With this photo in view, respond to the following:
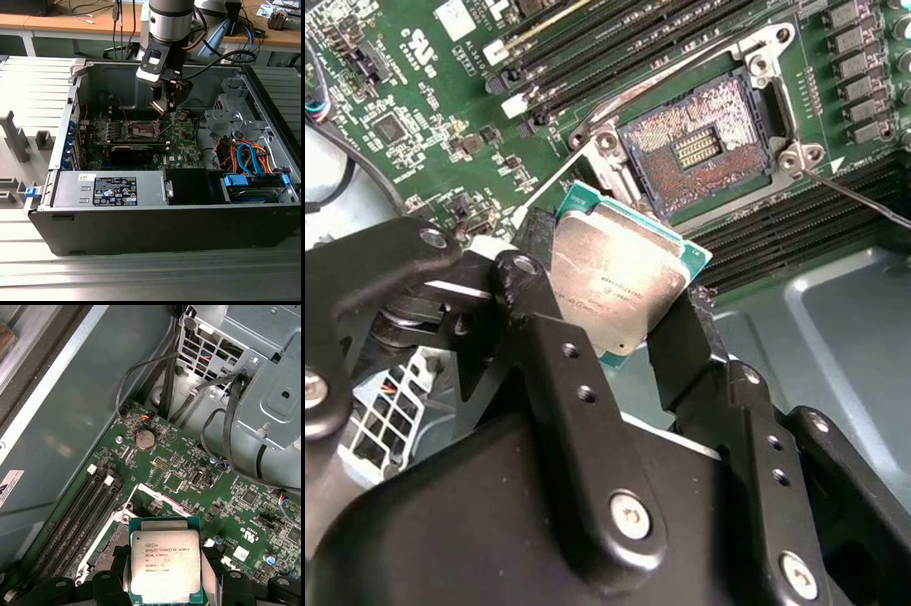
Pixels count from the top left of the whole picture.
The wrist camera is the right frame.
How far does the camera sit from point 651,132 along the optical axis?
0.735 ft

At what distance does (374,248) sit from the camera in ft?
0.299

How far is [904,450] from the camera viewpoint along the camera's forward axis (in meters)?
0.187

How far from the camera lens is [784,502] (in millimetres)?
83

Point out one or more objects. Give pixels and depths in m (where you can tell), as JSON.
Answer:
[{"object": "cpu", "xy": [619, 270], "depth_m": 0.143}, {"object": "thin wire lever", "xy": [889, 214]}, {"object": "green circuit board", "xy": [427, 76], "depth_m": 0.208}]

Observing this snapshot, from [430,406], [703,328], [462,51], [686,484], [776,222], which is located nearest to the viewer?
[686,484]

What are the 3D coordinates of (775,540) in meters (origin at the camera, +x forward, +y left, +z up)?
(0.073, -0.024, -0.034)

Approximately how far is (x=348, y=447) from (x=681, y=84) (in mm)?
230

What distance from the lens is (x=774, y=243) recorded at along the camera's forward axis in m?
0.263

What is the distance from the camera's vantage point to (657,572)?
2.57 inches

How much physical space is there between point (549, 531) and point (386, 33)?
211 mm

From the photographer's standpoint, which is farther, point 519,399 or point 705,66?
point 705,66

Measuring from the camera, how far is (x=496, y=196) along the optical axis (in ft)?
0.794

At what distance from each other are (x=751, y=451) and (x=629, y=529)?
0.037 m

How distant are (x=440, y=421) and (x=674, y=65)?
0.253m

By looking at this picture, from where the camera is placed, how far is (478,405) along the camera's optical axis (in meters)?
0.105

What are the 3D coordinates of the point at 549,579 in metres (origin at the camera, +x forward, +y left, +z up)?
(0.059, 0.007, -0.033)

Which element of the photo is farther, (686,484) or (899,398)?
(899,398)
